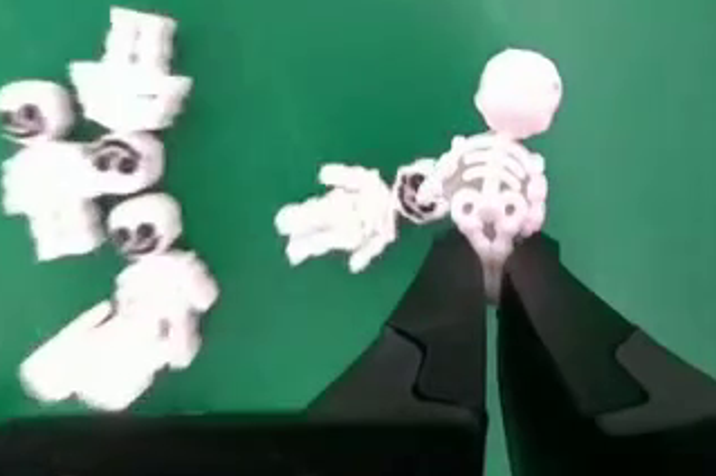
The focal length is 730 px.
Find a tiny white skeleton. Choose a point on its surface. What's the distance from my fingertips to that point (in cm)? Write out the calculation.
Where the fingertips would meet: at (489, 267), depth ≈ 10.9 cm
Tiny white skeleton: at (133, 93), depth ≈ 13.9 cm
Ahead = object depth − fingertip depth = 13.9 − 10.9 = 3.0 cm
Right of the fingertips ≈ -6.5 cm
Down from the fingertips ≈ -2.8 cm
Total distance = √(ahead² + right² + down²) = √(3.0² + (-6.5)² + (-2.8)²) = 7.7 cm
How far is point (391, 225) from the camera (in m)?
0.144
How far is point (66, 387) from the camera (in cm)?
14.5
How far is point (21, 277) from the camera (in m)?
0.155
